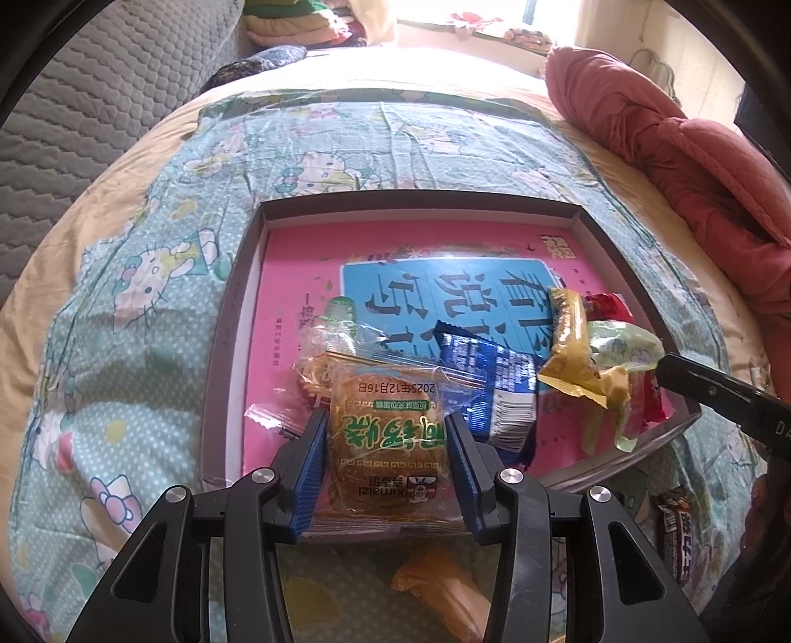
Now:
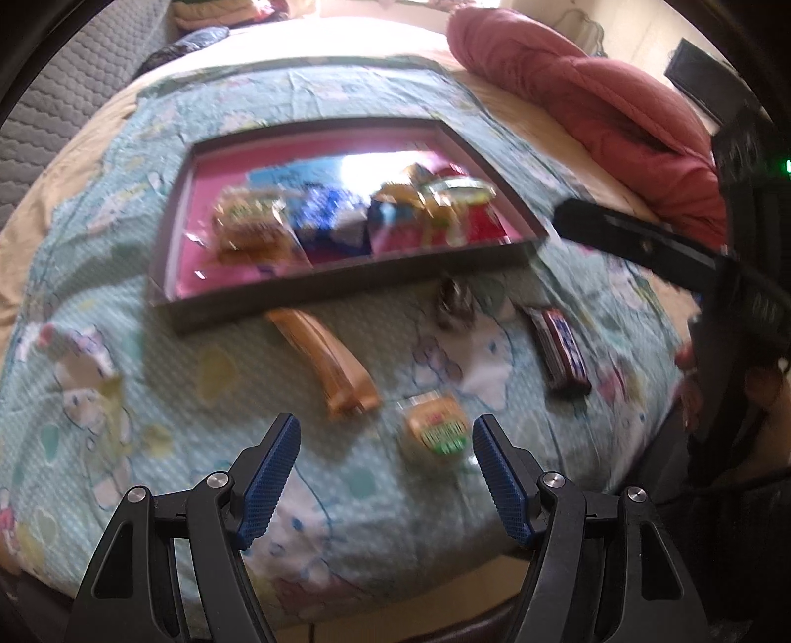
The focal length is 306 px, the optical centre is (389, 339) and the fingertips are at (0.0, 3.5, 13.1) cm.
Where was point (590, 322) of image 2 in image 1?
[707, 504]
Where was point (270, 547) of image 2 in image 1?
out of view
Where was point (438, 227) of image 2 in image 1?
[606, 417]
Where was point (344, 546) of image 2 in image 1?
out of view
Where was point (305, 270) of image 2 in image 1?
[455, 532]
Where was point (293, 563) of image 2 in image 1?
out of view
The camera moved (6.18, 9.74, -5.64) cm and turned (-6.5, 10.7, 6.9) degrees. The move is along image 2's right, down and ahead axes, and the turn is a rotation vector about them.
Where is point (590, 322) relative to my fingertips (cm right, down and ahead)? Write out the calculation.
In image 1: (707, 504)
Lens distortion: too large to triangulate
Depth ≈ 21.5 cm
Right of the camera ≈ 16.8 cm
Down from the camera ≈ -1.4 cm
From the fingertips = (right, down, depth) - fingertips = (16.8, -1.4, 21.5) - (0.0, 3.5, 13.1) = (16.8, -4.9, 8.4) cm
If I closed now, would that point be between the fingertips? no
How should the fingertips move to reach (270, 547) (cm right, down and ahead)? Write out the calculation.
In image 1: out of view, so can't triangulate
Depth ≈ 11.9 cm
Right of the camera ≈ -6.0 cm
Down from the camera ≈ 10.5 cm
From the fingertips = (right, down, depth) - fingertips = (-6.0, 10.5, 11.9) - (0.0, 3.5, 13.1) = (-6.0, 7.0, -1.2) cm
If I closed now, would that point be between the fingertips? no
